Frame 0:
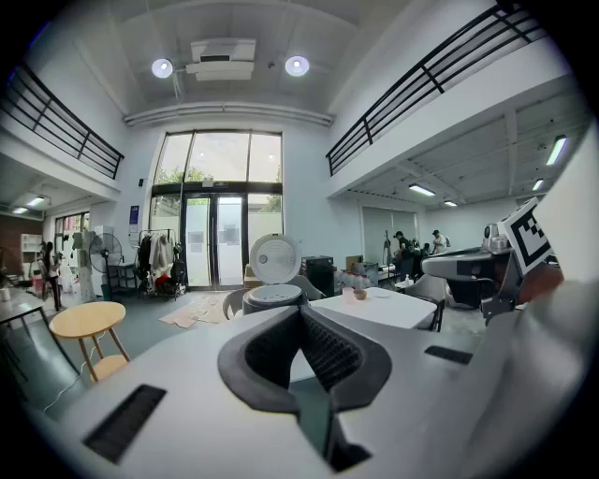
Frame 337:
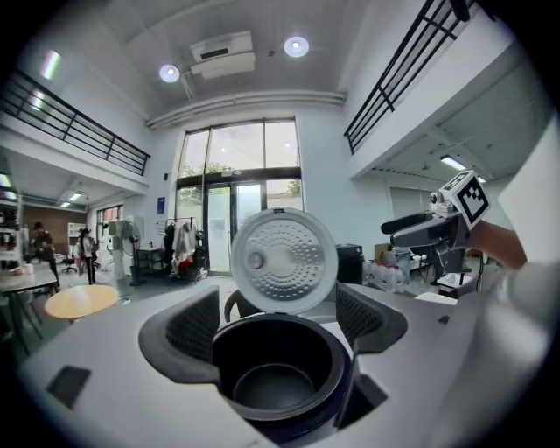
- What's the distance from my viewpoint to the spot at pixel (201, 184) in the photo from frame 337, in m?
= 3.88
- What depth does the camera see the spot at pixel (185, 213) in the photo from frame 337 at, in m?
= 3.90
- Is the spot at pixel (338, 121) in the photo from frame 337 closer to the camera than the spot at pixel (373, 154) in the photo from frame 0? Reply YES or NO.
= NO
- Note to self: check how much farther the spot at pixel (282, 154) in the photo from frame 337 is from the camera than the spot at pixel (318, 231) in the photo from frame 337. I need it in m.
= 3.61
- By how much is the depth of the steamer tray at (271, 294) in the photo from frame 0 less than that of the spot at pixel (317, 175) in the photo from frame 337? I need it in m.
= 2.93
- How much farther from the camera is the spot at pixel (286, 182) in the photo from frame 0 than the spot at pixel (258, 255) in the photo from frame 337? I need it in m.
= 3.81
